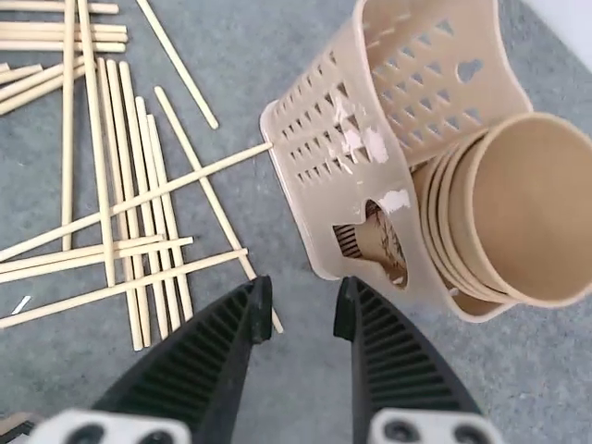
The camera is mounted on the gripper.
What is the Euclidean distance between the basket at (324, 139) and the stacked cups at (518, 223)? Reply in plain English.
Looks like 10.7 centimeters.
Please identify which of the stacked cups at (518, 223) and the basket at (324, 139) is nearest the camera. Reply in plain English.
The nearer one is the stacked cups.
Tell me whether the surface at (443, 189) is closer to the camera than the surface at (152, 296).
Yes.
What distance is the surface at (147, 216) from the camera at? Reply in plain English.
It's roughly 28.0 centimeters from the lens.
